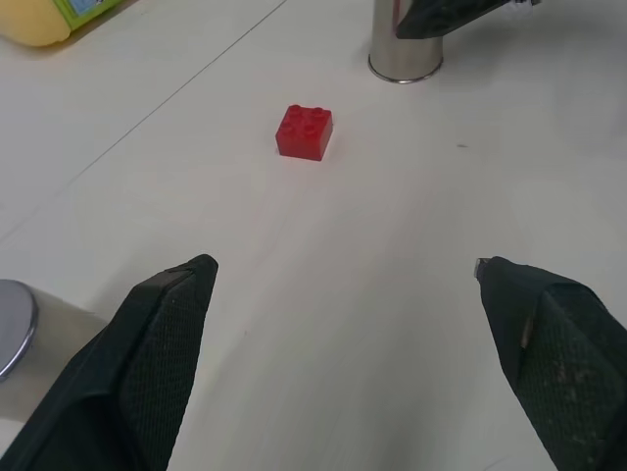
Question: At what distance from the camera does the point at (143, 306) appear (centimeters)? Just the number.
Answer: 7.0

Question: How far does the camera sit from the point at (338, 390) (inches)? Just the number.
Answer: 7.4

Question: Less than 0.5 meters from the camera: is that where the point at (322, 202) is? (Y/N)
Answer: Y

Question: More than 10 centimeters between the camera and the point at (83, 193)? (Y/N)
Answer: Y

